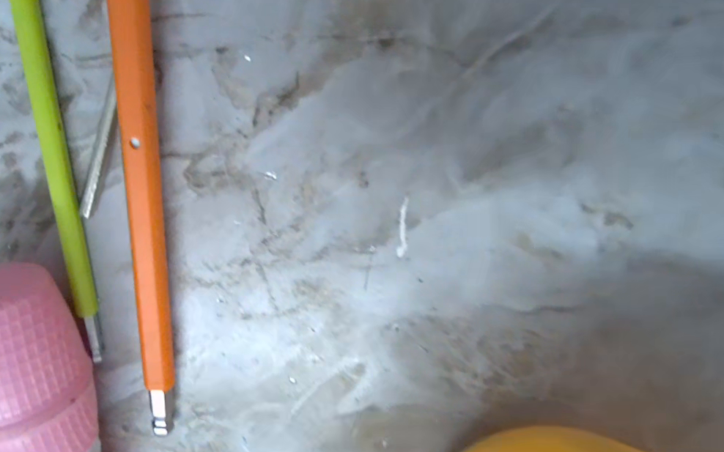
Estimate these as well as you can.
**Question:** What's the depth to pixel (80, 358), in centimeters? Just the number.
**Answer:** 14.8

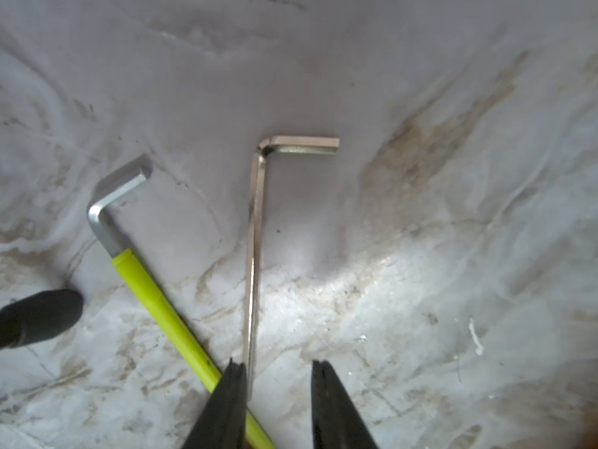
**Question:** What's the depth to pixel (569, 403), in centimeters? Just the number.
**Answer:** 13.2

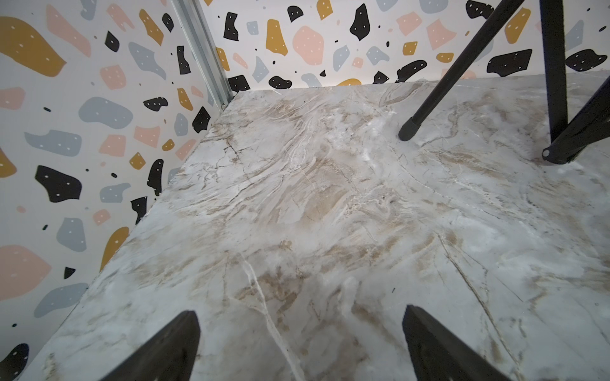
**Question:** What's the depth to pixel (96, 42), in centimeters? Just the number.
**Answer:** 25.6

